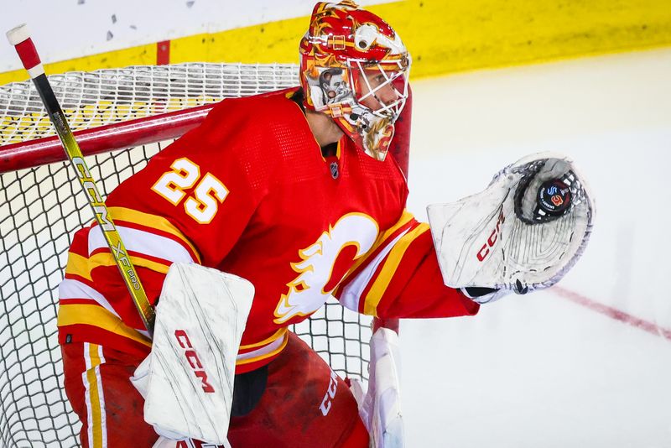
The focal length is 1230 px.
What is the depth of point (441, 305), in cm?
284.1
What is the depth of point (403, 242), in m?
2.816
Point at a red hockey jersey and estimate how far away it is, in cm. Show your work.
Location: (259, 231)
Edge pixels: (71, 245), (427, 225)
Apparent size = √((427 − 71)² + (245 − 225)²) = 357 px
Actual size ≈ 72.9 cm
Distance from the camera = focal length × actual size / apparent size = 1230 × 72.9 / 357 = 251.2 cm
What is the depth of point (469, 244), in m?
2.705
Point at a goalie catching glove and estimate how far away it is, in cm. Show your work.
Location: (516, 228)
Edge pixels: (440, 268), (588, 191)
Apparent size = √((588 − 440)² + (268 − 191)²) = 167 px
Actual size ≈ 36.5 cm
Distance from the camera = focal length × actual size / apparent size = 1230 × 36.5 / 167 = 268.8 cm
